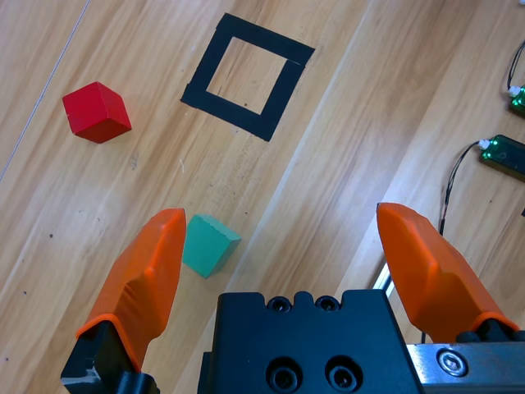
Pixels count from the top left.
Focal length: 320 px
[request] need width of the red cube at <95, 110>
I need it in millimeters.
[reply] 56
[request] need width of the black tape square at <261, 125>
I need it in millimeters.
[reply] 100
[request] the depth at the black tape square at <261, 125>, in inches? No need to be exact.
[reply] 12
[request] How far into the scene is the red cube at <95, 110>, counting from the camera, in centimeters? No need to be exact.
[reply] 30
